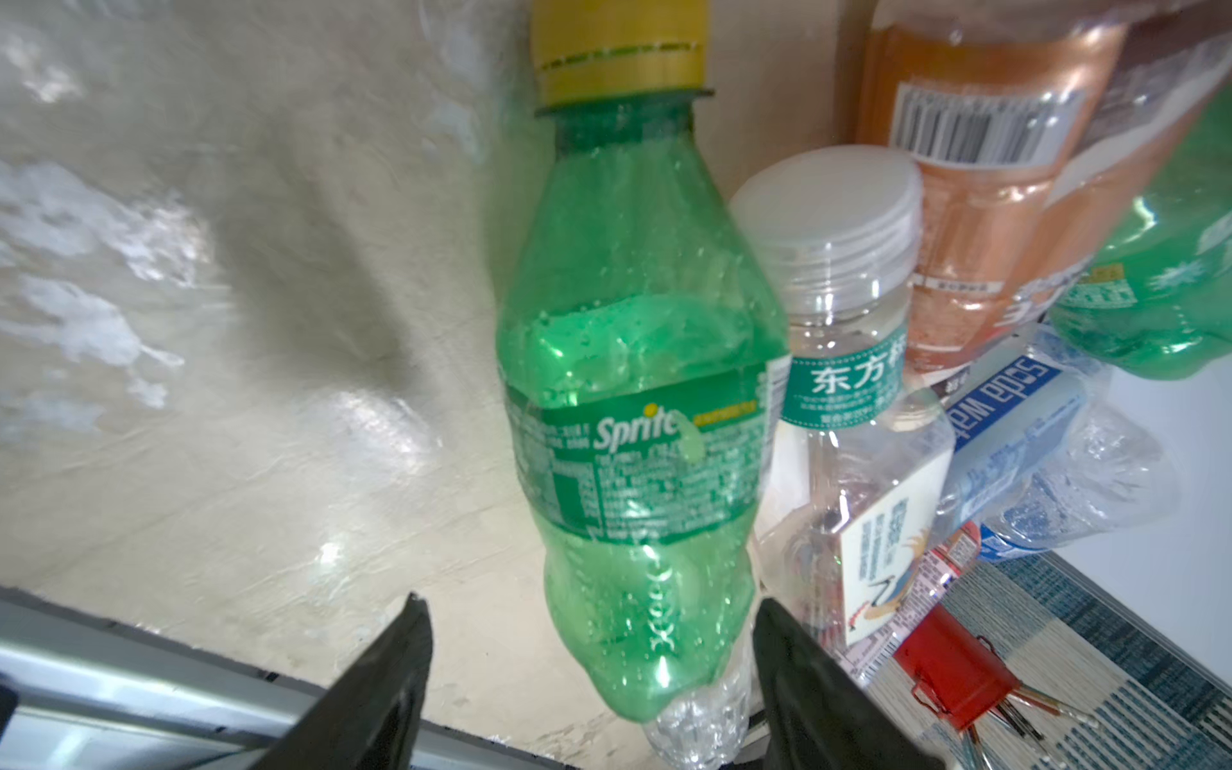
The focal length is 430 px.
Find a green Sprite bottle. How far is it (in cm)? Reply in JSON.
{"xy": [643, 322], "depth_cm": 7.5}
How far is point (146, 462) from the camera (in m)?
0.096
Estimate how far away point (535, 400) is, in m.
0.078
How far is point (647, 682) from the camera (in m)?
0.107
